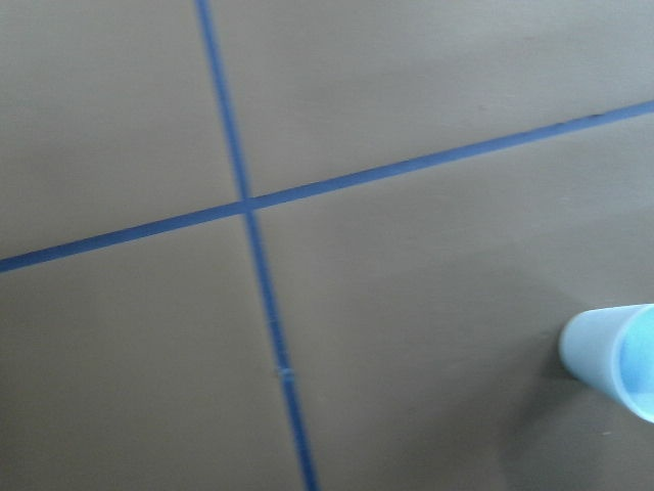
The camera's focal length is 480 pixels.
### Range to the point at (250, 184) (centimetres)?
Its depth is about 38.0 centimetres.

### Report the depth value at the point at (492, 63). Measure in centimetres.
Estimated at 39.7 centimetres.

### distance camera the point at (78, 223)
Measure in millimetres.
The camera is 371 millimetres from the point at (78, 223).

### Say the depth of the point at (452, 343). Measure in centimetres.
The depth is 37.4 centimetres.

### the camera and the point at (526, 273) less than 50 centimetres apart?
yes

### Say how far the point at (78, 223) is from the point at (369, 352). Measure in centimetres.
They're about 24.8 centimetres apart.

